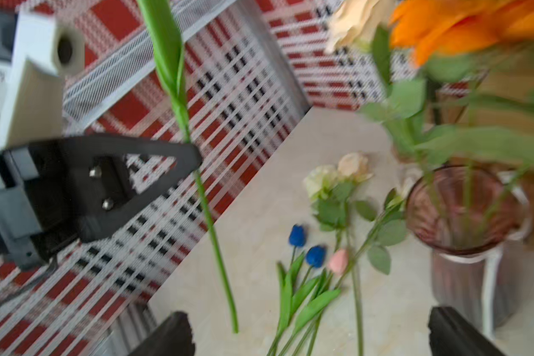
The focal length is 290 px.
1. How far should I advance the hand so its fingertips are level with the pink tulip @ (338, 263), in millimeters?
333 mm
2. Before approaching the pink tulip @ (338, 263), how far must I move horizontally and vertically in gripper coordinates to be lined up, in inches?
right by 2 in and down by 11 in
